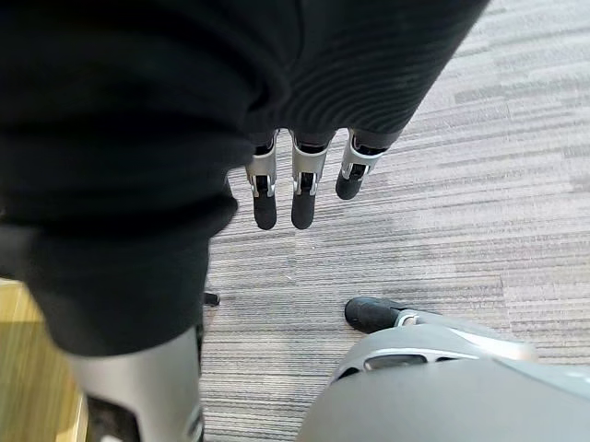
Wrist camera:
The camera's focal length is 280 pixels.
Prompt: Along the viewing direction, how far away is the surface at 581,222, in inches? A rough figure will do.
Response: It's 18 inches away.

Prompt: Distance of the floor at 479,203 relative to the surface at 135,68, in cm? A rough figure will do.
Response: Close to 62 centimeters.

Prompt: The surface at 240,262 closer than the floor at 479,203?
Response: no

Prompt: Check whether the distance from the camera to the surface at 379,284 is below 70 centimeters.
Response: yes

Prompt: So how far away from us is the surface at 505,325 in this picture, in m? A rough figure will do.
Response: I'd say 0.46 meters.

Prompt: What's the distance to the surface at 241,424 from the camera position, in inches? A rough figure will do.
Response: The camera is 21 inches from the surface at 241,424.

